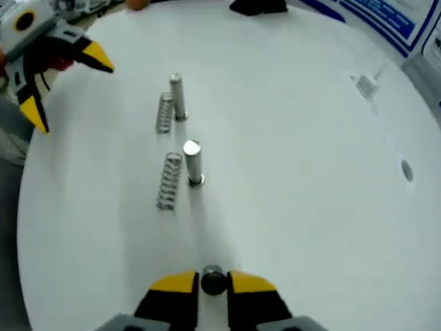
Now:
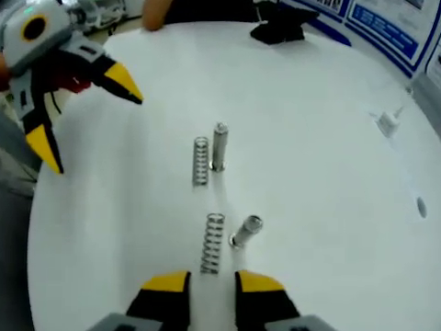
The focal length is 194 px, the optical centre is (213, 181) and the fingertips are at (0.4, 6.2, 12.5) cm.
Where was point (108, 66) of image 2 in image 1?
[86, 45]
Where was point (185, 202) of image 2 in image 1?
[152, 155]
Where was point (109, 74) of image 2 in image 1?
[86, 51]
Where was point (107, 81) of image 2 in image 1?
[85, 57]
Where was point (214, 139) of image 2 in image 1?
[172, 89]
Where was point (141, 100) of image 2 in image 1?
[112, 69]
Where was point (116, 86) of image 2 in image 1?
[92, 60]
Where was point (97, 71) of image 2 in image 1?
[77, 50]
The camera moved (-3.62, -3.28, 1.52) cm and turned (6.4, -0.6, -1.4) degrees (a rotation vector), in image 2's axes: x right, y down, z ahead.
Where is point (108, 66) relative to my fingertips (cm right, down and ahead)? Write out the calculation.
Match in image 1: (86, 45)
Lens distortion: too large to triangulate
Depth ≈ 13.5 cm
Right of the camera ≈ -9.6 cm
Down from the camera ≈ -10.5 cm
Offset = (right, down, depth) − fingertips = (-9.6, -10.5, 13.5) − (0.4, 6.2, 12.5) = (-10.0, -16.7, 1.0) cm
If I closed now, would that point be between the fingertips? no
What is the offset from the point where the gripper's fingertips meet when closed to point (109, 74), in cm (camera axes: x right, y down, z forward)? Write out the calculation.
Match in image 1: (86, 51)
Lens distortion: too large to triangulate
Depth ≈ 13.3 cm
Right of the camera ≈ -9.1 cm
Down from the camera ≈ -9.3 cm
Offset = (right, down, depth) − fingertips = (-9.1, -9.3, 13.3) − (0.4, 6.2, 12.5) = (-9.5, -15.5, 0.8) cm
If I closed now, would that point be between the fingertips? no
